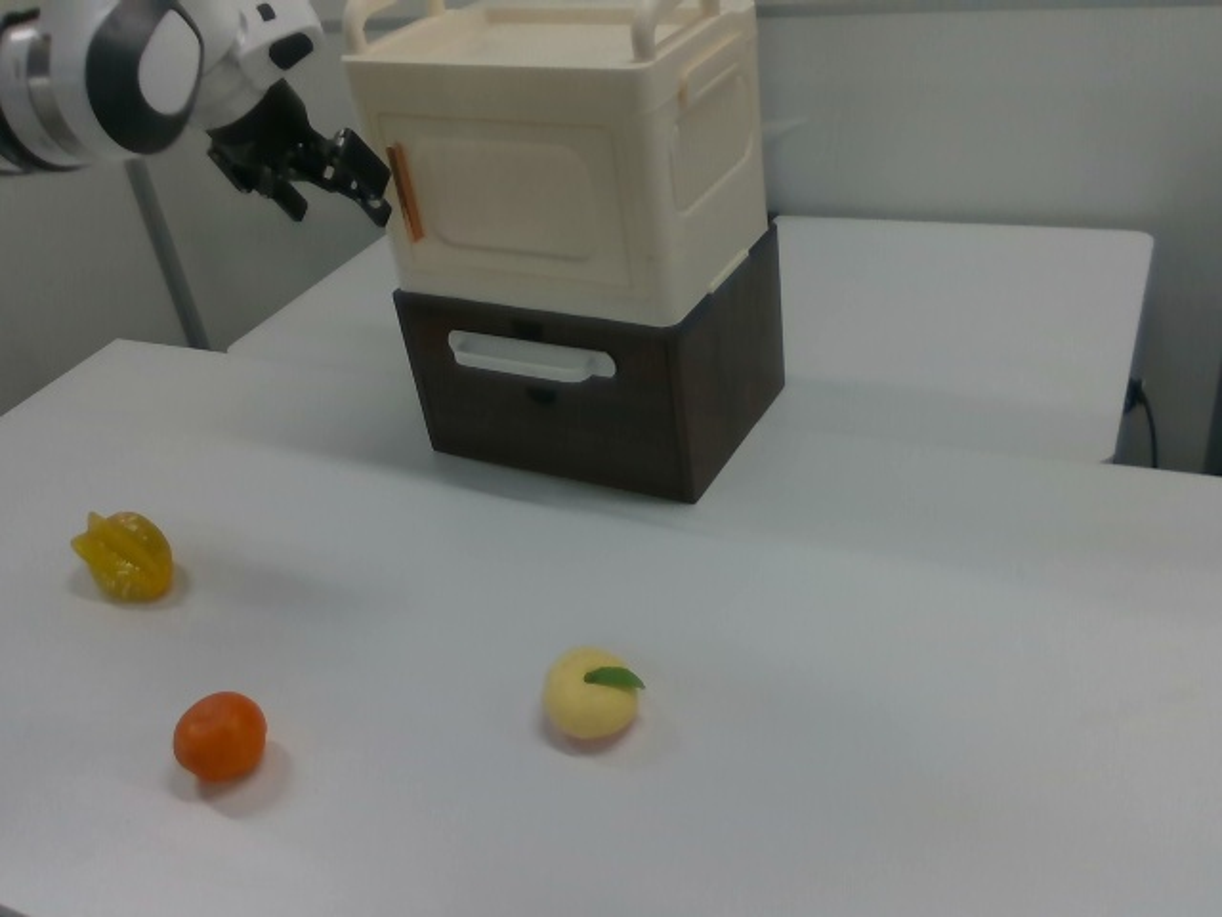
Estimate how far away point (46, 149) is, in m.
0.771
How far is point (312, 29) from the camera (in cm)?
86.3
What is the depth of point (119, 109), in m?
0.740
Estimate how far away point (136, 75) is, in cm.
73.9
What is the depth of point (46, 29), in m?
0.737
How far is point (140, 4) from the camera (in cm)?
75.0
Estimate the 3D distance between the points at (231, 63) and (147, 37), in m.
0.103
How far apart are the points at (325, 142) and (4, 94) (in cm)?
25.0
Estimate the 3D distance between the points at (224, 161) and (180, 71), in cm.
21.7
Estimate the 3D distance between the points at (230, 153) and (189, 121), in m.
0.048
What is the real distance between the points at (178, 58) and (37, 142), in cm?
10.8
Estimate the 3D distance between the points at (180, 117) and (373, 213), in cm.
24.3
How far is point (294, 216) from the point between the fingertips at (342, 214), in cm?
4.6
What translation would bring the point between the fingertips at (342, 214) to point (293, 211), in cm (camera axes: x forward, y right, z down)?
0.5, -4.6, -0.4
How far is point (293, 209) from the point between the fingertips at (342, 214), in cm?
4.6
